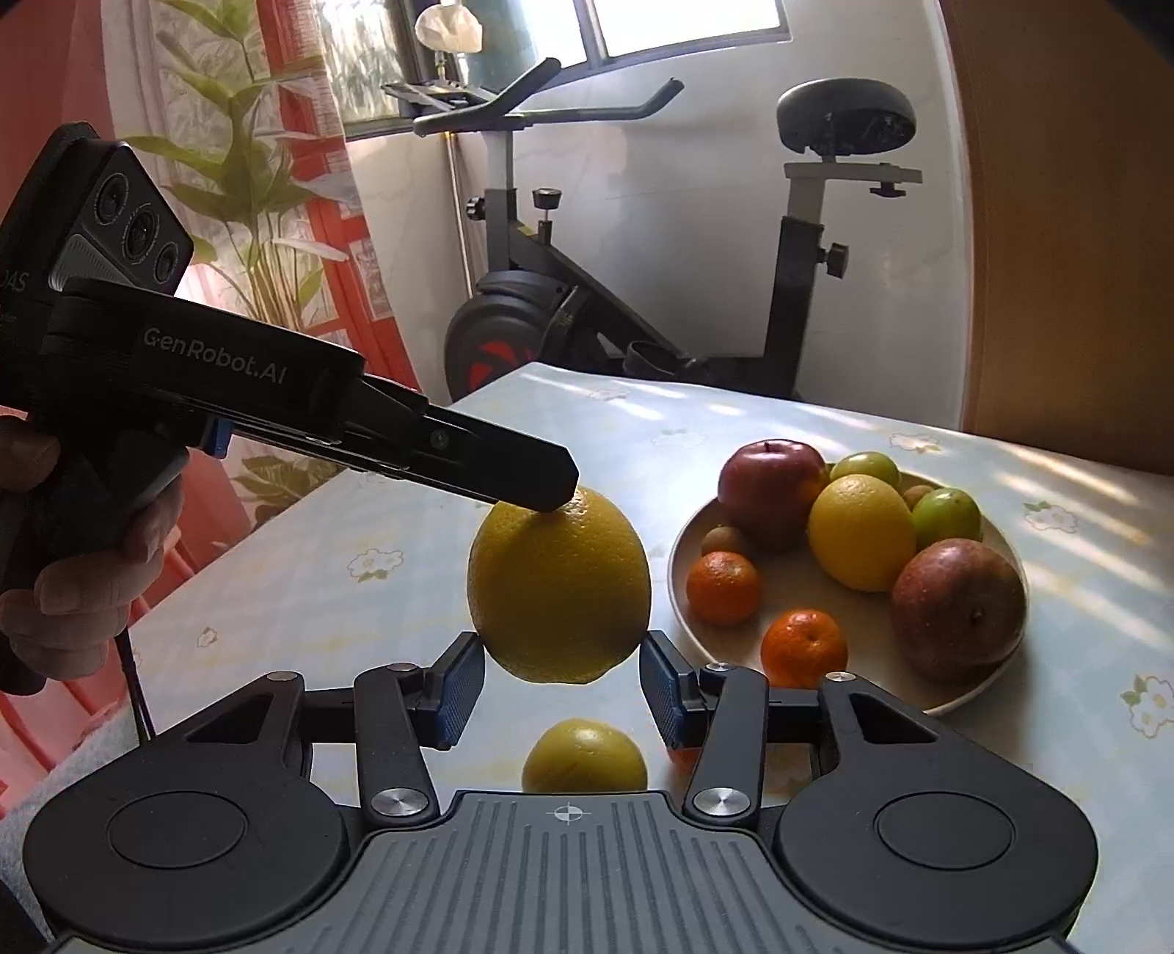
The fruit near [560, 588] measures 4.5 centimeters across.
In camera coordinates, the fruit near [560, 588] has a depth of 12.6 centimeters.
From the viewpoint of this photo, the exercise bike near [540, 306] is 100.5 centimeters away.
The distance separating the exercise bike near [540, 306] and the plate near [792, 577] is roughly 86.1 centimeters.
